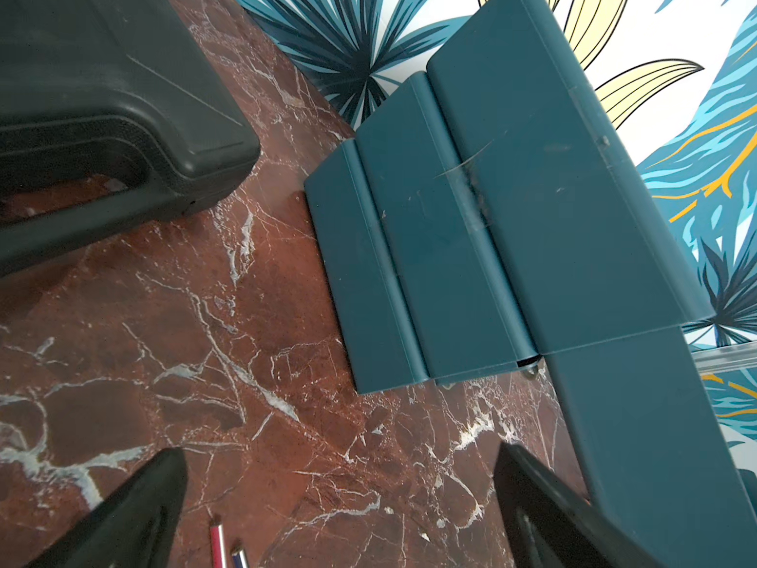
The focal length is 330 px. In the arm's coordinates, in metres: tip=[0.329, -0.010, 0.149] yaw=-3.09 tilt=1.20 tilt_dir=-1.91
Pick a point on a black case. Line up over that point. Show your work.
Black case: at (26, 85)
Where the gripper would land: (165, 477)
Offset right in the picture ≈ -0.117 m
Offset up in the picture ≈ 0.128 m
Picture right, in the arm's axes = (cos(yaw), sin(yaw)) = (cos(-3.09), sin(-3.09)) = (-0.999, -0.052)
Picture up, in the arm's axes = (-sin(yaw), cos(yaw)) = (0.052, -0.999)
Move = offset right × picture right + offset up × picture up = -0.117 × (-0.999, -0.052) + 0.128 × (0.052, -0.999) = (0.124, -0.122) m
Target = tip + move = (0.329, -0.010) + (0.124, -0.122) = (0.453, -0.132) m
Distance to move = √(0.124² + (-0.122)²) = 0.174 m
Lined up already (within 0.02 m)? 0.174 ≥ 0.02, so no
